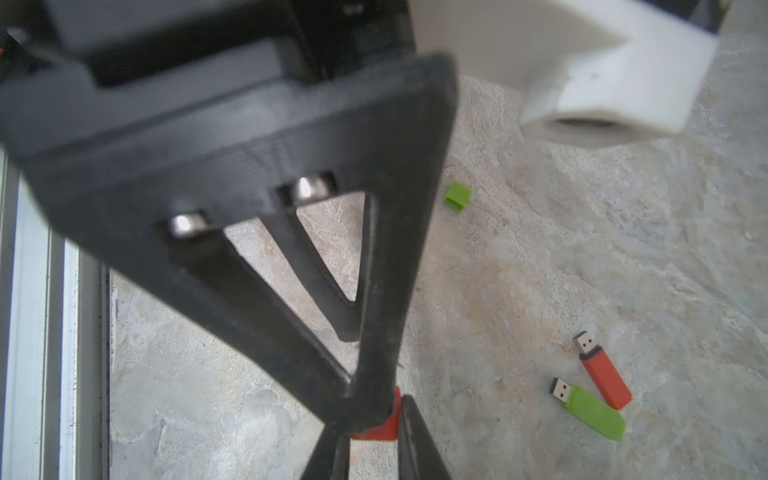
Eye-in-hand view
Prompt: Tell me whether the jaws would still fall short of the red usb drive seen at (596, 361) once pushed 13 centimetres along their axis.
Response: No

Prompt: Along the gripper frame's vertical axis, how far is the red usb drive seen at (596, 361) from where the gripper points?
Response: Down by 7.2 centimetres

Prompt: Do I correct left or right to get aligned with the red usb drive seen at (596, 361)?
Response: Right

